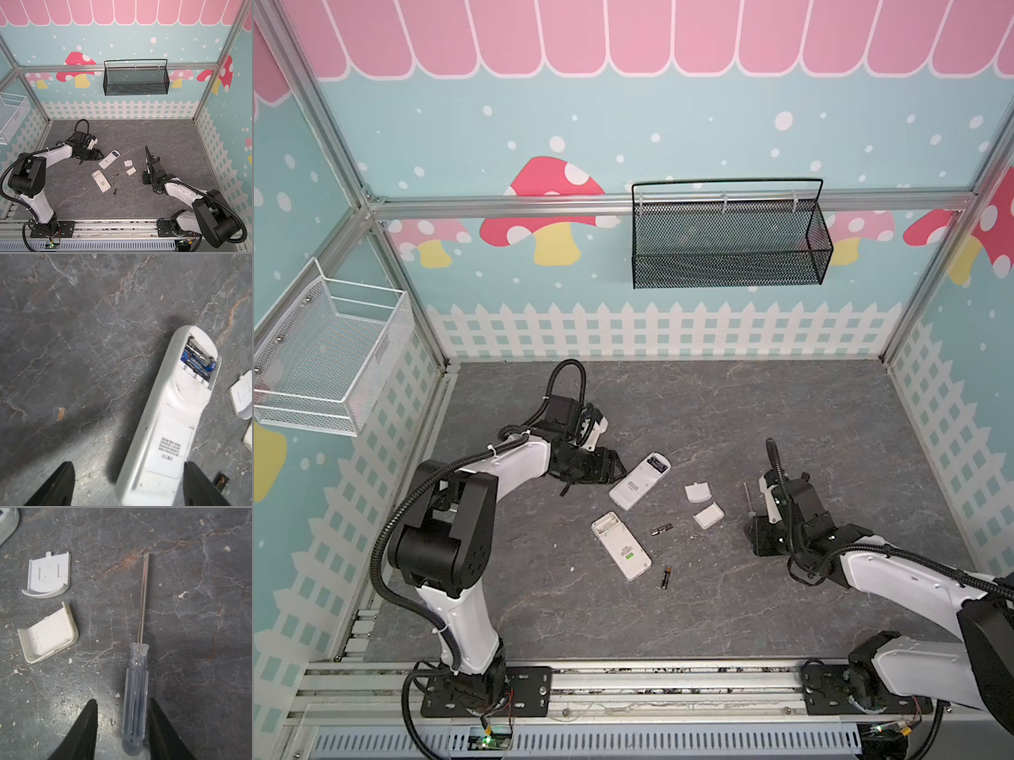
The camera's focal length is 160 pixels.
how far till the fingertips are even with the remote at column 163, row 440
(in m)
0.035 meters

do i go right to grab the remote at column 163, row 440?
Yes

